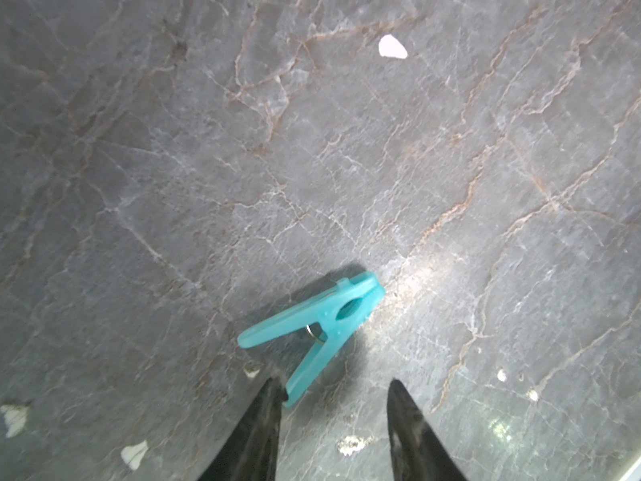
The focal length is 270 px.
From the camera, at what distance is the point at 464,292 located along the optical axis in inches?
4.62

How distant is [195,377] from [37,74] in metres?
0.110

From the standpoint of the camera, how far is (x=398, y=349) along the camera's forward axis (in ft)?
0.375

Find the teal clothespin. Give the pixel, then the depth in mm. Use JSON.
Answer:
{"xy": [330, 311], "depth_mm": 99}

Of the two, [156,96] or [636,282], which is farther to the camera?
[636,282]

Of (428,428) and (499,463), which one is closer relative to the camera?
(428,428)

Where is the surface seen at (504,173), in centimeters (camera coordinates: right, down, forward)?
(8.3, -2.8, 11.7)

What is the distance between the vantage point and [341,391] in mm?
111

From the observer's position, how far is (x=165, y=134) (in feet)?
0.317

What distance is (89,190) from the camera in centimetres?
9.4

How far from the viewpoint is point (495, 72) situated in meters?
0.114

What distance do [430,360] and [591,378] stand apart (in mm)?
91

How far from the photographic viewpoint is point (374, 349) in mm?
113

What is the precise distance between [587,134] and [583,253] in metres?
0.053

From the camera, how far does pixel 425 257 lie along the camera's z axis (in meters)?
0.114

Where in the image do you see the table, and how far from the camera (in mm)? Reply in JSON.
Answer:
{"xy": [480, 166], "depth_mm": 115}

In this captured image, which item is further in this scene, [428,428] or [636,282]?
[636,282]

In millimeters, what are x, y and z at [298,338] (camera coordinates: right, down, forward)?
(-9, 36, 107)

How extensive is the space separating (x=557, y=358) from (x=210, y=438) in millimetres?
160
